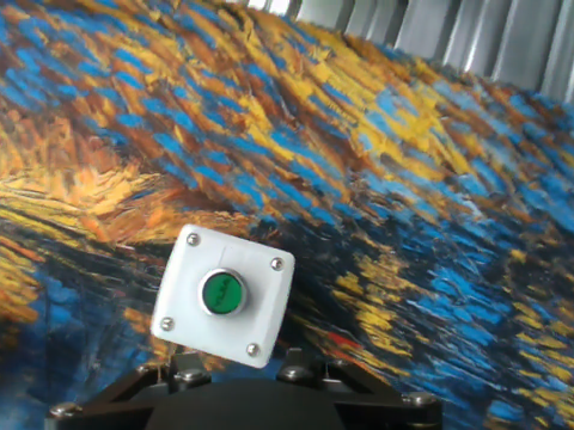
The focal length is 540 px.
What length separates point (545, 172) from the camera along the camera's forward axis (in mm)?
415

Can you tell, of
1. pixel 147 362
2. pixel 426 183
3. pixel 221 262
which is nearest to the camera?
pixel 221 262

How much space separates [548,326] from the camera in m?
0.398

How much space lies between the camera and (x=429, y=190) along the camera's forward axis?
0.409 m

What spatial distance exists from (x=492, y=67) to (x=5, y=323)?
40.9 centimetres

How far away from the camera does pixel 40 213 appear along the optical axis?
1.280 feet

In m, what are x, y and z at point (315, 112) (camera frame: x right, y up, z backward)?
(0.021, 0.078, -0.413)

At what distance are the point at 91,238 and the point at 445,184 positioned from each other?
0.265 metres

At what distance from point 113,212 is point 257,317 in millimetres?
149

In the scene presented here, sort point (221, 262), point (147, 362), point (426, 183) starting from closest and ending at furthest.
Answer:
point (221, 262)
point (147, 362)
point (426, 183)

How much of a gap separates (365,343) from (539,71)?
0.812 feet

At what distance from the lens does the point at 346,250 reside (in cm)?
39.9

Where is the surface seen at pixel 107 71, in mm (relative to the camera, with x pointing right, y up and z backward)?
(-139, 111, -410)

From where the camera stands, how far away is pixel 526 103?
0.423m

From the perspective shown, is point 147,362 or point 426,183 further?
point 426,183

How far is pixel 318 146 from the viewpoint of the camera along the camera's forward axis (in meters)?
0.409

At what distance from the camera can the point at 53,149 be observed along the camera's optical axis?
1.305 ft

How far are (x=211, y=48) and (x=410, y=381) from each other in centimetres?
28.7

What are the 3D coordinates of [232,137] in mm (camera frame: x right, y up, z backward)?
(-41, 59, -407)

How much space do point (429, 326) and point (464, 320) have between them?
0.083ft

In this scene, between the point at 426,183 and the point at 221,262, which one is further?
the point at 426,183

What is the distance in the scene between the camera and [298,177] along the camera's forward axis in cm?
40.6

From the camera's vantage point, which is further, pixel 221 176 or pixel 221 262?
pixel 221 176
